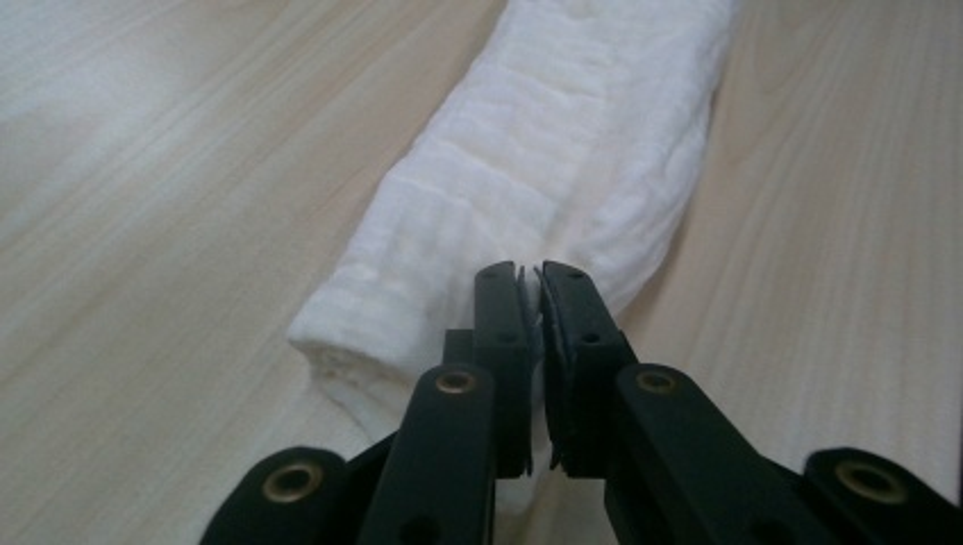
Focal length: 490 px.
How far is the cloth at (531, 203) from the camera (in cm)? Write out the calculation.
Actual size ≈ 7.3 cm
Endpoints: (425, 128), (644, 282)
Apparent size = √((644 - 425)² + (282 - 128)²) = 268 px
Depth = focal length × actual size / apparent size = 490 × 7.3 / 268 = 13.3 cm
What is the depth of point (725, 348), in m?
0.12
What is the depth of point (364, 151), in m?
0.14
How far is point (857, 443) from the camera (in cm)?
11.4
